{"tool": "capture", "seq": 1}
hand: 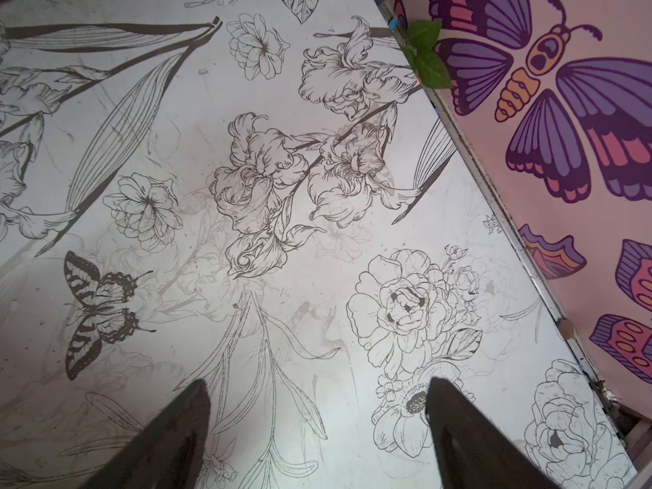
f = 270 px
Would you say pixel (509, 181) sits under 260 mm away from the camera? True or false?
False.

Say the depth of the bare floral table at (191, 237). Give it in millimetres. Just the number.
234

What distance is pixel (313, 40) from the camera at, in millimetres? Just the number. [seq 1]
273

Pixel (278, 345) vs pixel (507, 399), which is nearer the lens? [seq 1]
pixel (278, 345)

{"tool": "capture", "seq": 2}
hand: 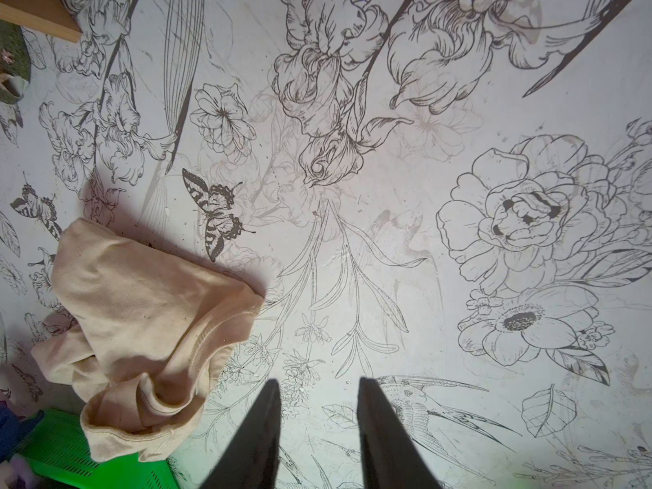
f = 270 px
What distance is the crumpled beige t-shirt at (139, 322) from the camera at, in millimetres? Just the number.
269

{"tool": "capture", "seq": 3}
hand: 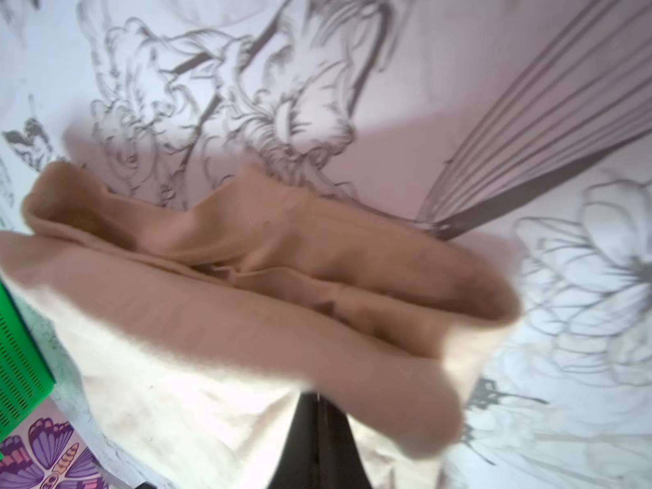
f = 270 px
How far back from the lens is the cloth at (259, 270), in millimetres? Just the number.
127

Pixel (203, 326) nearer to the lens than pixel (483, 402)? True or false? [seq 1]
True.

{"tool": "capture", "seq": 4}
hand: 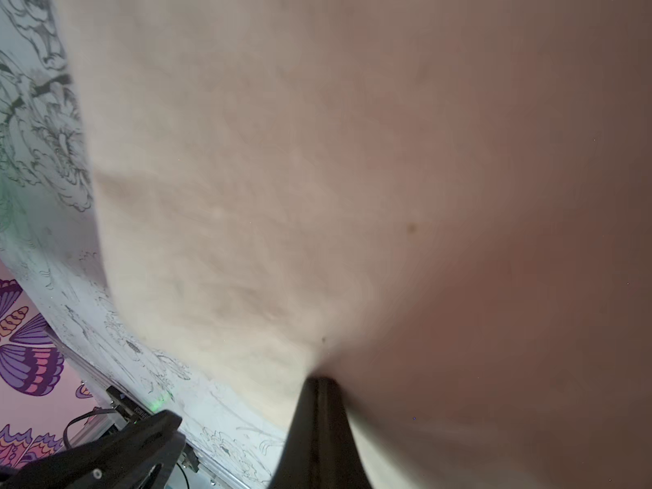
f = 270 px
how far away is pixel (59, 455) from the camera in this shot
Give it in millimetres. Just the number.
141

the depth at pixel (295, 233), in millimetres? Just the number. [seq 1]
251

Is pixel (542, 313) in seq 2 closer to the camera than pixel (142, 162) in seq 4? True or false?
False.

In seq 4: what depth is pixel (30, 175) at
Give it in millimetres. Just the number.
199

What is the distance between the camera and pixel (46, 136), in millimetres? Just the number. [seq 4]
159

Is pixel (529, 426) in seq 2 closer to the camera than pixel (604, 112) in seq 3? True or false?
False.

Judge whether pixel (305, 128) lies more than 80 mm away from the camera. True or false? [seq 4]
False.

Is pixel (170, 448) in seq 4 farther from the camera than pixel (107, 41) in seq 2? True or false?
False.

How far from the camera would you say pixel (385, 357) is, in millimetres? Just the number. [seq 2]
274

